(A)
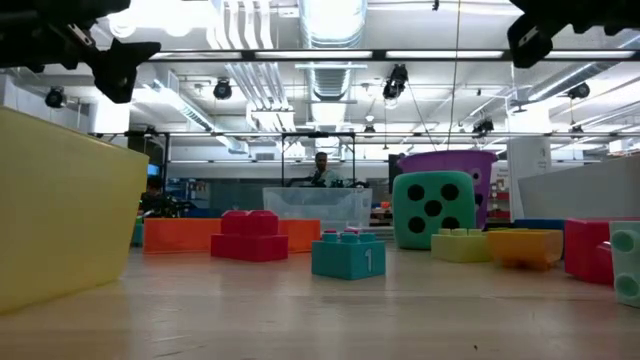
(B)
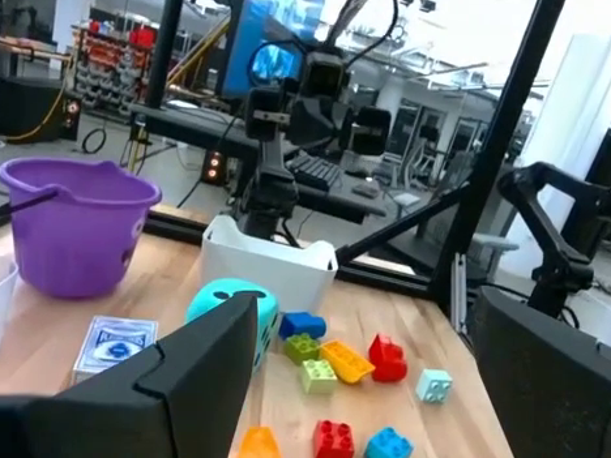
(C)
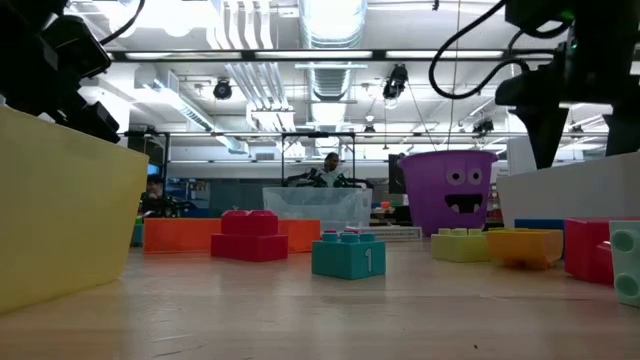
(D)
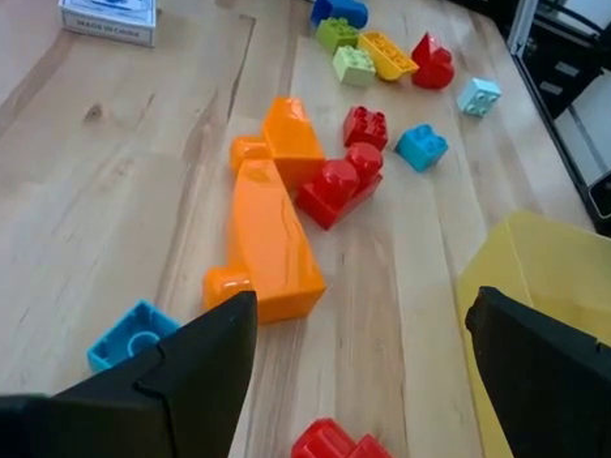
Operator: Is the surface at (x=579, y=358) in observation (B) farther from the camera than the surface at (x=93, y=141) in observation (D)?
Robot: No
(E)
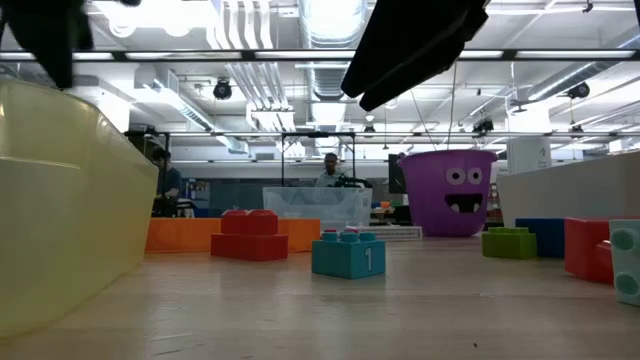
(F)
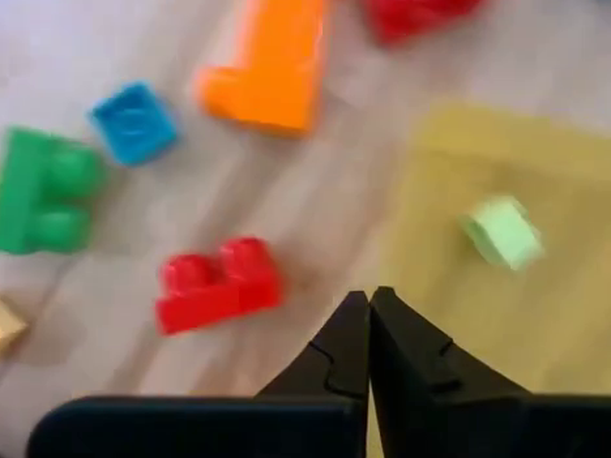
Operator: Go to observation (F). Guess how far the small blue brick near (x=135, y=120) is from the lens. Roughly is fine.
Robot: 9 inches
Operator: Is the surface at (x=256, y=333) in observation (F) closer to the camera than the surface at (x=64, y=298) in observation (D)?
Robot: No
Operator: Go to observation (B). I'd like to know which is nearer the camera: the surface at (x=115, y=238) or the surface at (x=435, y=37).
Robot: The surface at (x=115, y=238)
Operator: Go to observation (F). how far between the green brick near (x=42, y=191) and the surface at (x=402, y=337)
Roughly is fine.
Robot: 8 inches
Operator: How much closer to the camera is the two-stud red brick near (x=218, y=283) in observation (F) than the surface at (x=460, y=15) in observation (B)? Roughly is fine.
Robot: 161 inches
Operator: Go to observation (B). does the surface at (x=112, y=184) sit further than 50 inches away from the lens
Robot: No
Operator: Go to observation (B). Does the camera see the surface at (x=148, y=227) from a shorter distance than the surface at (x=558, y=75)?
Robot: Yes
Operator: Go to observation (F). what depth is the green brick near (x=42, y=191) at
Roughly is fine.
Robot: 9 inches
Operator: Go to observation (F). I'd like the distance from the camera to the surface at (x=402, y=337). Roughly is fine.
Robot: 3 inches
